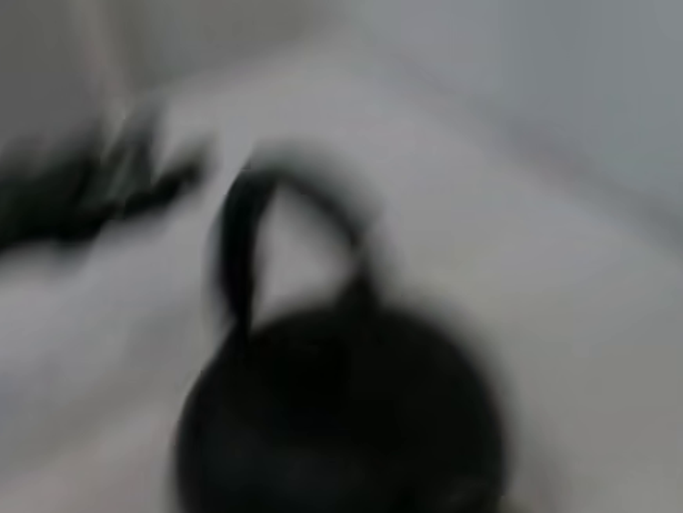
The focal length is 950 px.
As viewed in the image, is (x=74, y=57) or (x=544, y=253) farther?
(x=74, y=57)

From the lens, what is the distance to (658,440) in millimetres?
401

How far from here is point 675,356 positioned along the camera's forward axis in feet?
1.443

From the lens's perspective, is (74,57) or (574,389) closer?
(574,389)

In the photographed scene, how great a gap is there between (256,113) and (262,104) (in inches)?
0.63

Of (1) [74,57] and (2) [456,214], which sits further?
(1) [74,57]

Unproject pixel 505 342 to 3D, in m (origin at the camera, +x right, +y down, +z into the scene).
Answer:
(0.083, 0.044, 0.474)

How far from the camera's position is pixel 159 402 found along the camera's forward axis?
489 mm

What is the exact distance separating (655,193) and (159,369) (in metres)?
0.295

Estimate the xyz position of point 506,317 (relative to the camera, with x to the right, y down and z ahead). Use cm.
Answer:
(8.6, 3.2, 49.0)

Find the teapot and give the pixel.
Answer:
(340,476)

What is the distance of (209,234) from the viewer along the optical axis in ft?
2.023

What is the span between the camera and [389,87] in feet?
2.488

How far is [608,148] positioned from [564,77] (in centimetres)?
5.2

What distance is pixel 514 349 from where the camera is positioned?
0.470 metres

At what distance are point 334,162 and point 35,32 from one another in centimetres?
33.6

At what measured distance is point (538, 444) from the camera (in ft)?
1.361

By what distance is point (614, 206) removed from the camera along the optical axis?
0.556m
